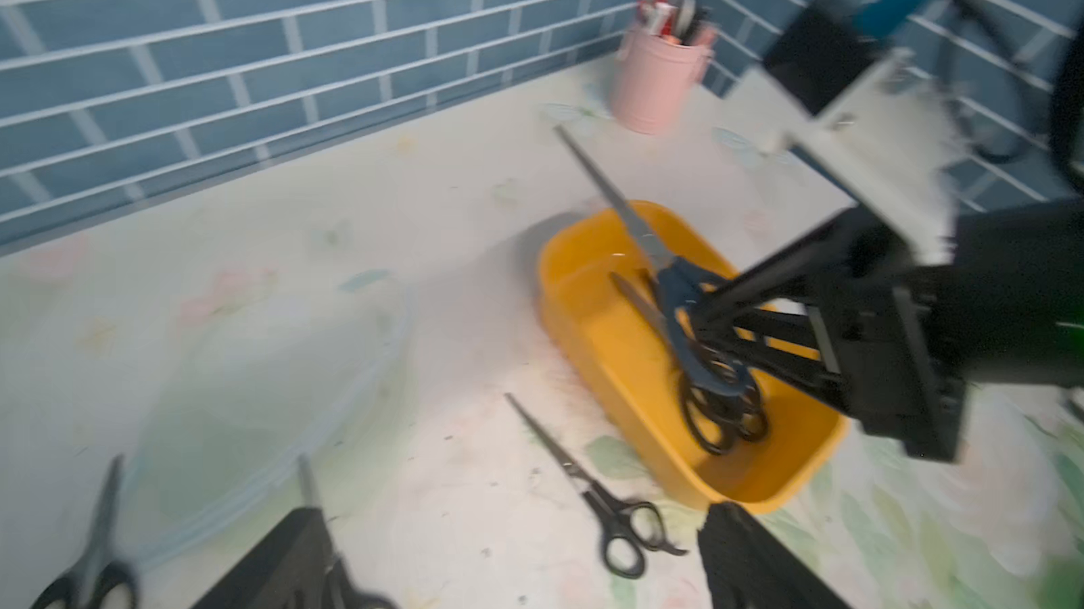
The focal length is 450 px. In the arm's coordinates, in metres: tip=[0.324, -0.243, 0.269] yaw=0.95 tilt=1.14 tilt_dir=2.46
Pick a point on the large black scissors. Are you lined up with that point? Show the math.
Large black scissors: pixel (633, 530)
Going straight down, the gripper lands at: (457, 594)
Gap right in the image ≈ 0.125 m
Gap up in the image ≈ 0.037 m
Image right, in the arm's axes = (cos(yaw), sin(yaw)) = (cos(0.95), sin(0.95)) = (0.582, 0.813)
Image up, in the arm's axes = (-sin(yaw), cos(yaw)) = (-0.813, 0.582)
Move = gap right · image right + gap up · image up = 0.125 · (0.582, 0.813) + 0.037 · (-0.813, 0.582) = (0.043, 0.123) m
Goal = tip + move = (0.324, -0.243) + (0.043, 0.123) = (0.367, -0.120) m
Length of the move = √(0.043² + 0.123²) = 0.130 m
Lined up (within 0.02 m)? 0.130 ≥ 0.02, so no
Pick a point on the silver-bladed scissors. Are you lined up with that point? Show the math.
Silver-bladed scissors: pixel (683, 279)
Going straight down, the gripper lands at: (457, 594)
Gap right in the image ≈ 0.099 m
Gap up in the image ≈ 0.115 m
Image right, in the arm's axes = (cos(yaw), sin(yaw)) = (cos(0.95), sin(0.95)) = (0.582, 0.813)
Image up, in the arm's axes = (-sin(yaw), cos(yaw)) = (-0.813, 0.582)
Move = gap right · image right + gap up · image up = 0.099 · (0.582, 0.813) + 0.115 · (-0.813, 0.582) = (-0.036, 0.147) m
Goal = tip + move = (0.324, -0.243) + (-0.036, 0.147) = (0.288, -0.096) m
Length of the move = √((-0.036)² + 0.147²) = 0.151 m
Lined up (within 0.02 m)? 0.151 ≥ 0.02, so no
